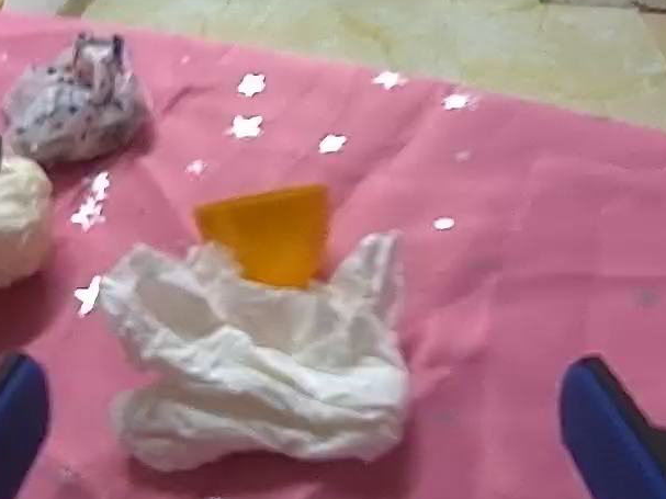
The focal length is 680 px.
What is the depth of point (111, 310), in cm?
16.2
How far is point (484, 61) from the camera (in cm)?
165.5
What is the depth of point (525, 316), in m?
0.192
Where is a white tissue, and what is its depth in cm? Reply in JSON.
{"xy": [301, 375], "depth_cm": 16.5}
